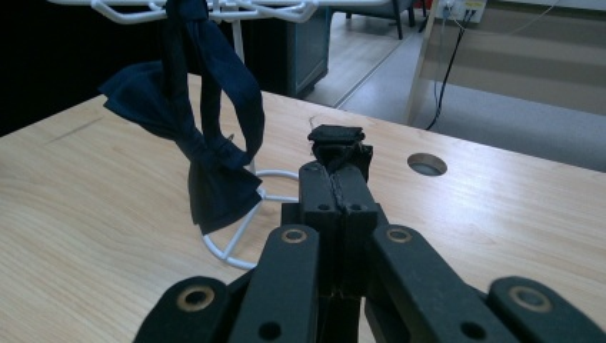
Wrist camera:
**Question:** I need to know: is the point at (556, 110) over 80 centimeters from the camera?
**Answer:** yes

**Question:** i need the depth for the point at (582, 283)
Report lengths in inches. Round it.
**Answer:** 11 inches

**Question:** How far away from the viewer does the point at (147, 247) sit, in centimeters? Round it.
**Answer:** 29 centimeters

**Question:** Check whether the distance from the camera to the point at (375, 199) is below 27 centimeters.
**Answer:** no

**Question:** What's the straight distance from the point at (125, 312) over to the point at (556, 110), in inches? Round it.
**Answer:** 94 inches

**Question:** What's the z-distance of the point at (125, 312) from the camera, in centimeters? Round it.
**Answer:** 25 centimeters

